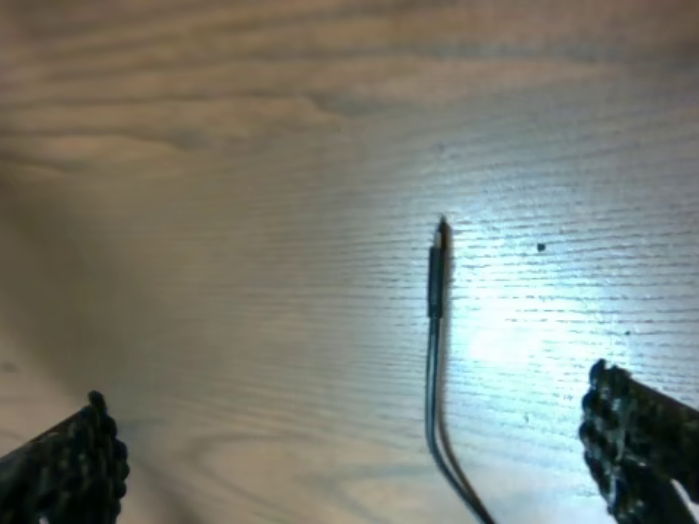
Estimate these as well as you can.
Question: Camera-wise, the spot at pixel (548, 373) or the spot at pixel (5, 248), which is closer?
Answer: The spot at pixel (548, 373).

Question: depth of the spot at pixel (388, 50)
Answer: About 6.8 inches.

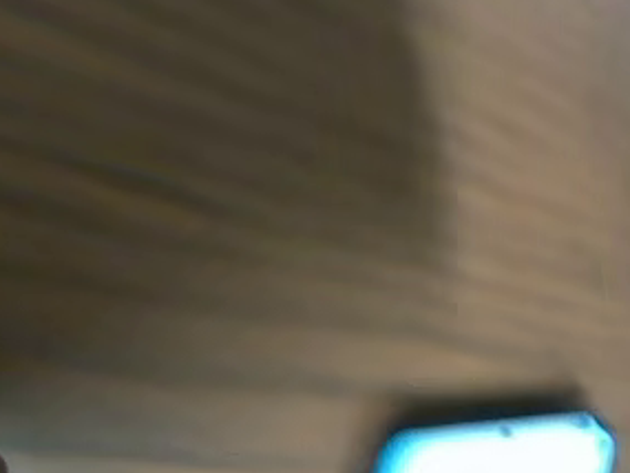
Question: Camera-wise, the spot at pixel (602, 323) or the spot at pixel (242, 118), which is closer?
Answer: The spot at pixel (242, 118).

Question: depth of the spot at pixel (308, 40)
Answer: About 4.6 inches.

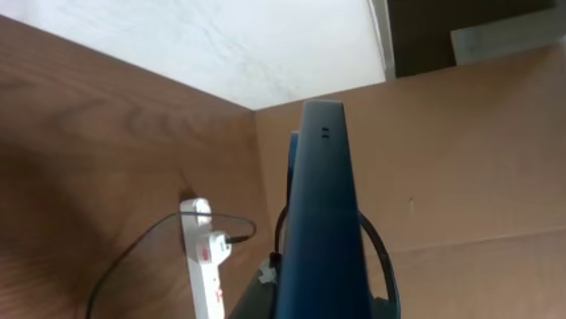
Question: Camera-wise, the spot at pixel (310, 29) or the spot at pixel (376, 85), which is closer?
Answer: The spot at pixel (310, 29).

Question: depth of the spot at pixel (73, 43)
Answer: About 21.0 inches.

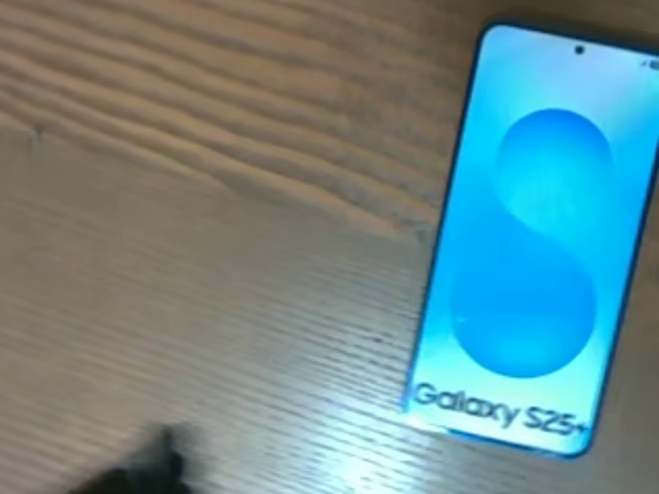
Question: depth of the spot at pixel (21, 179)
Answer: About 11.6 inches.

